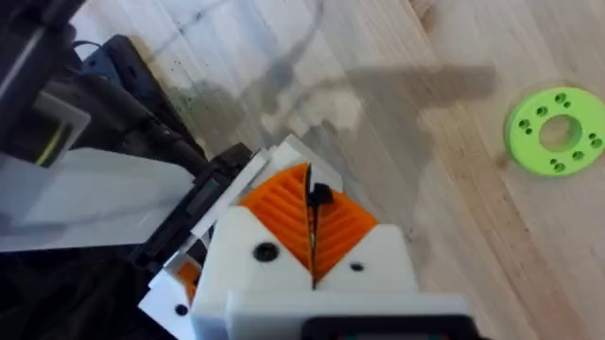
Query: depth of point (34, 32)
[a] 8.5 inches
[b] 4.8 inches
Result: b
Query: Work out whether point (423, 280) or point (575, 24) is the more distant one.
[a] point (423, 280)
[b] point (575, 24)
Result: a
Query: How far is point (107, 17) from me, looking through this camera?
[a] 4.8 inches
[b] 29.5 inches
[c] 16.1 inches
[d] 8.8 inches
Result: c
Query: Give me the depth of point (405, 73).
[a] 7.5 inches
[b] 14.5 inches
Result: b
